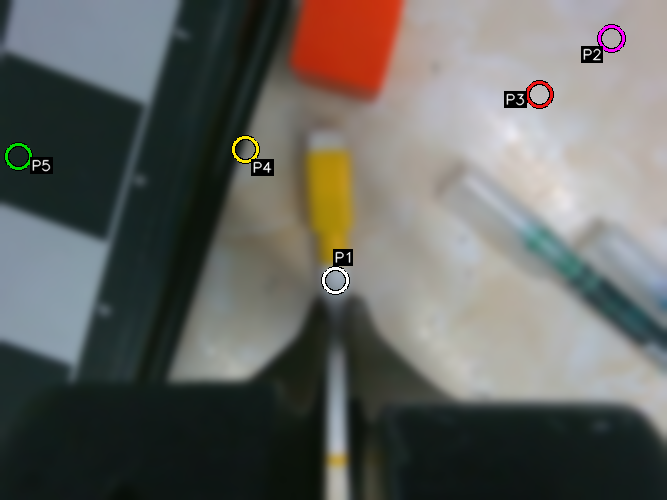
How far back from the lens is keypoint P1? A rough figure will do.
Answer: 14 cm
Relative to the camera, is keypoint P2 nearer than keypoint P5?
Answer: no
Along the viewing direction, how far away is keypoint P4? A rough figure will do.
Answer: 14 cm
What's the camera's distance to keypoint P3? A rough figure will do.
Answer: 14 cm
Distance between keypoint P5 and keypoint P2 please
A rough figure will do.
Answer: 17 cm
